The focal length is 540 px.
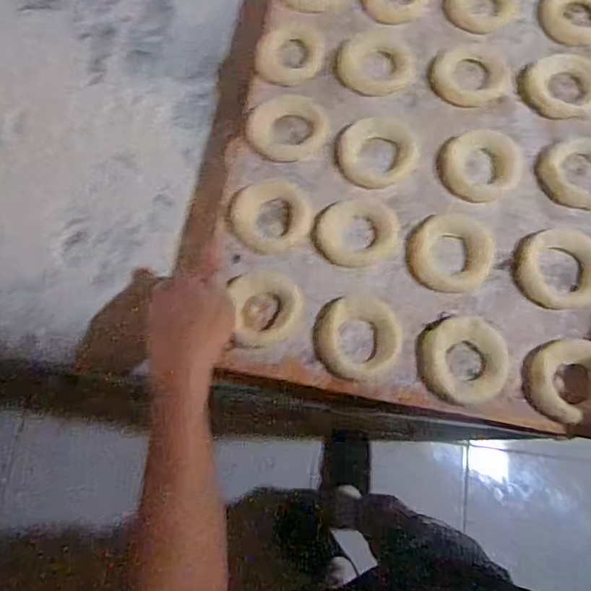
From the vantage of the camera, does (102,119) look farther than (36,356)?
Yes

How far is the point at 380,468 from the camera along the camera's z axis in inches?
58.51

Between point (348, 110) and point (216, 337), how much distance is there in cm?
29.8

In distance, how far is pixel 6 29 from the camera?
72.0 cm

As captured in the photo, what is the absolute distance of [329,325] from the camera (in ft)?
1.728

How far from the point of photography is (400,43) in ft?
2.036

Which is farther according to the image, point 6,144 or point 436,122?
point 6,144

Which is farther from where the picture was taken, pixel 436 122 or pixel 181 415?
pixel 436 122

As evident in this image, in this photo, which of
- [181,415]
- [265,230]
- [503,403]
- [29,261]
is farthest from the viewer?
[29,261]

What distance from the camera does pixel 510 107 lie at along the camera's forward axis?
59.2 cm

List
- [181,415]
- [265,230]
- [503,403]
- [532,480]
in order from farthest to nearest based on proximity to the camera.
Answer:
1. [532,480]
2. [265,230]
3. [503,403]
4. [181,415]

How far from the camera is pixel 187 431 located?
0.441m

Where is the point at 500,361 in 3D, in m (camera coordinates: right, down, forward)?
(0.194, 0.063, 0.507)

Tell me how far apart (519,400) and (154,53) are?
2.027 ft

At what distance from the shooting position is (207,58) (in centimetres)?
71.5

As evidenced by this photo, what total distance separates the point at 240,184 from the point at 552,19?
1.335 feet

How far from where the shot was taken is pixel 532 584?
140.9 cm

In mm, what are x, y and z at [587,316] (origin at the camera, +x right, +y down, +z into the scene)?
(283, 20, 519)

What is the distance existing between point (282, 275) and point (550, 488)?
1293 mm

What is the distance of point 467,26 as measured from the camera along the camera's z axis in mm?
620

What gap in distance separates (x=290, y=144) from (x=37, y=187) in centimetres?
31.1

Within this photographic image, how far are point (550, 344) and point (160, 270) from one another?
420 millimetres

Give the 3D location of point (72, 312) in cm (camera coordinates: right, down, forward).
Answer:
(-25.3, 1.9, 60.8)
